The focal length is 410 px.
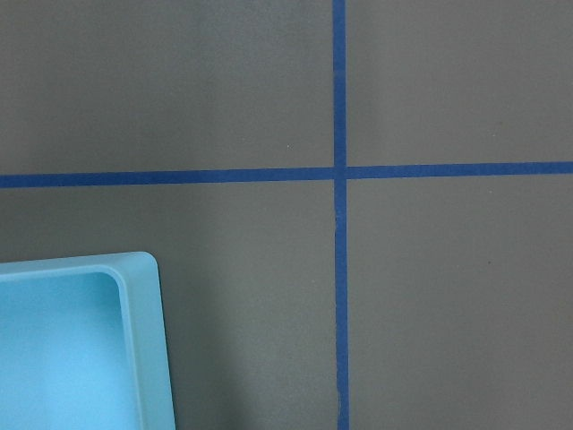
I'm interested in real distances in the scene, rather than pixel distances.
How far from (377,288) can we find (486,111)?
171mm

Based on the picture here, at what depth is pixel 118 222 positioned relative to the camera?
328 mm

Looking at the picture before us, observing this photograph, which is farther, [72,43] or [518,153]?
[518,153]

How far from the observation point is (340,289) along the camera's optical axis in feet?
1.125

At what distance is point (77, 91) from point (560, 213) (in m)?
0.405

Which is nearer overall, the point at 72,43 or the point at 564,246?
the point at 72,43

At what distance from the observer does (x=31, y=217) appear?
0.324 m

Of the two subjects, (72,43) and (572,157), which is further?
(572,157)

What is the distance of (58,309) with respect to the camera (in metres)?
0.326

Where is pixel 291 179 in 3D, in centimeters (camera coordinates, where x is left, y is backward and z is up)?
(-0.4, -33.3, 2.7)

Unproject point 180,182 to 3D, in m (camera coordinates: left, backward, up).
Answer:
(0.084, -0.328, 0.025)

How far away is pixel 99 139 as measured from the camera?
0.322 meters

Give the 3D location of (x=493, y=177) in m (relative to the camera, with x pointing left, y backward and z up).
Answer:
(-0.172, -0.342, 0.030)

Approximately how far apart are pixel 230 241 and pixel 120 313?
0.104 metres

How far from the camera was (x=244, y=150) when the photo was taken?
329 mm

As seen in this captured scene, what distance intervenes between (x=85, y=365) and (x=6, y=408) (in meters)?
0.073

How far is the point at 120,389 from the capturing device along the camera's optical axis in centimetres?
33.3

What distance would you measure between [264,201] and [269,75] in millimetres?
99

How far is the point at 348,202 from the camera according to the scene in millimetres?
337

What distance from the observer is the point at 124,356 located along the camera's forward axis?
13.03 inches

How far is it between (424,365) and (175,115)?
0.292 meters
